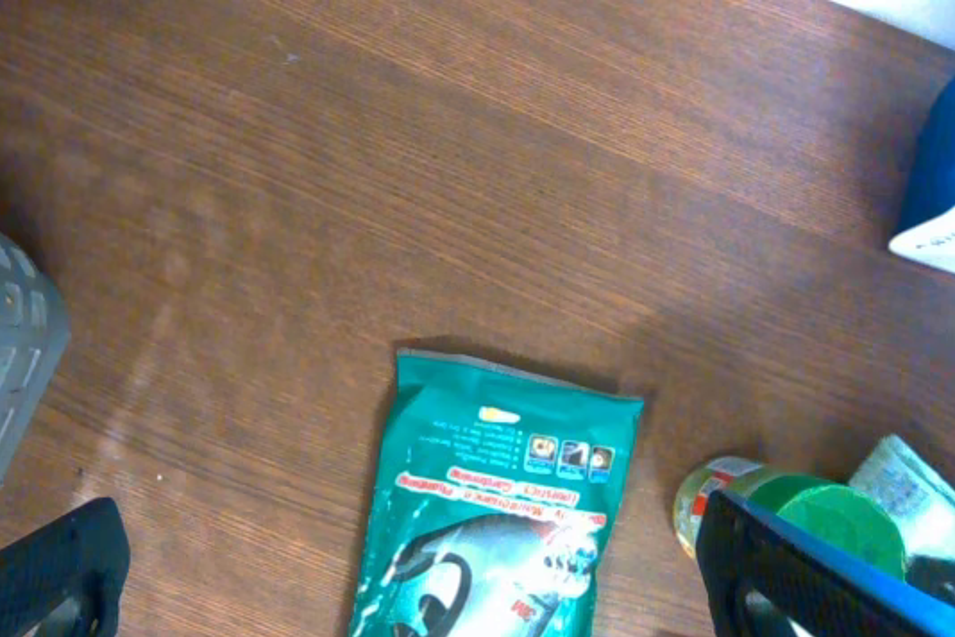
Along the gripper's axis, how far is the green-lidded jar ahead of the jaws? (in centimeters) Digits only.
12.4
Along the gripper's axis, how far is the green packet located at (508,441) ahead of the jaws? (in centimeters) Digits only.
18.2
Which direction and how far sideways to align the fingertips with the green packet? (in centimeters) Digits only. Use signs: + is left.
-5.0
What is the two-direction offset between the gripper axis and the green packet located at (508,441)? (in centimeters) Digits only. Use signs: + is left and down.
[-5.0, 12.2]
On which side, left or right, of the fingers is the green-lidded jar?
right
